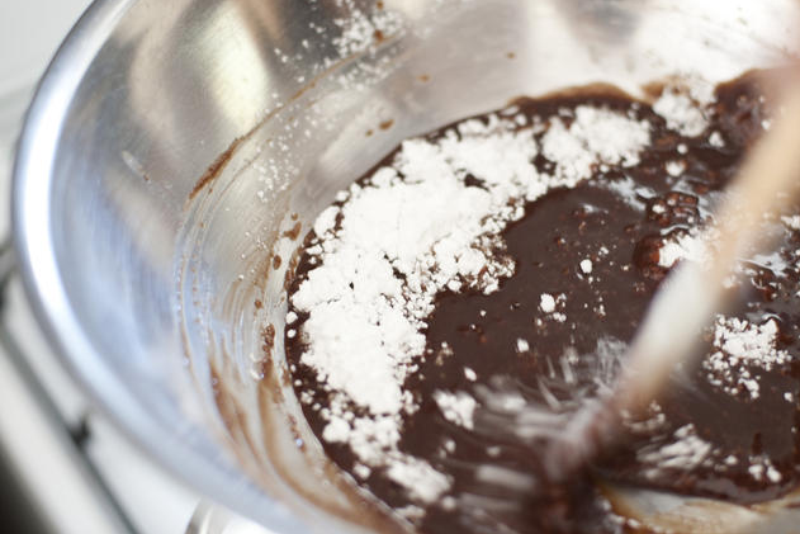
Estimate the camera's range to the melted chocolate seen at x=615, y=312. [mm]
333

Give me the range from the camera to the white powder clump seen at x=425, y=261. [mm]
341

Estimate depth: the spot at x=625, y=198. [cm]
35.5

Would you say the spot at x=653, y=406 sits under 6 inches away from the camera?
no

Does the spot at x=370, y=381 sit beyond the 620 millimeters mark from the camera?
no

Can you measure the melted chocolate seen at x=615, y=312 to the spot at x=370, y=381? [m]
0.062

